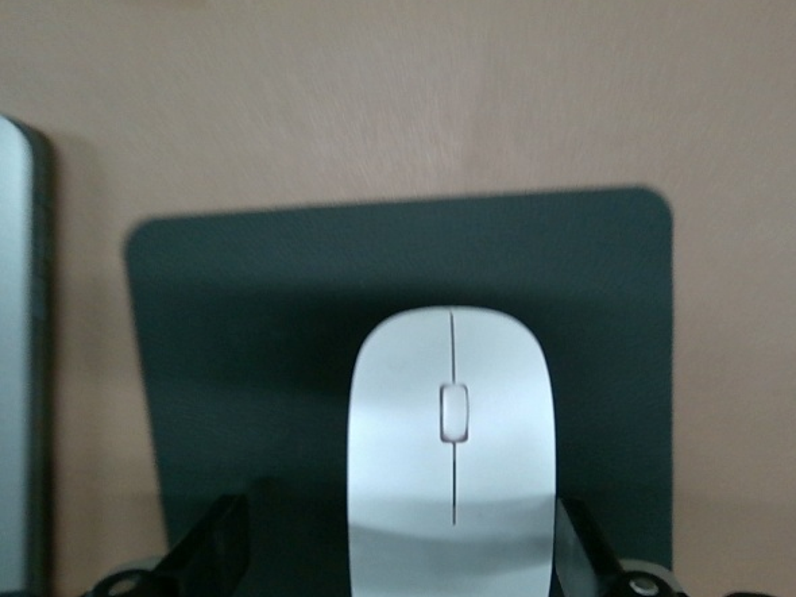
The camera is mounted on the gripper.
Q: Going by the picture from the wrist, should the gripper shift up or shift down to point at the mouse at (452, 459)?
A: up
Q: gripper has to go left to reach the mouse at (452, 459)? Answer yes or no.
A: no
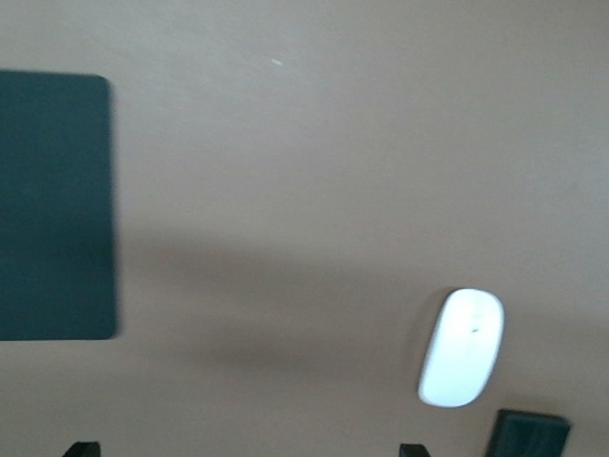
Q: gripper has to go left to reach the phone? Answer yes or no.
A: no
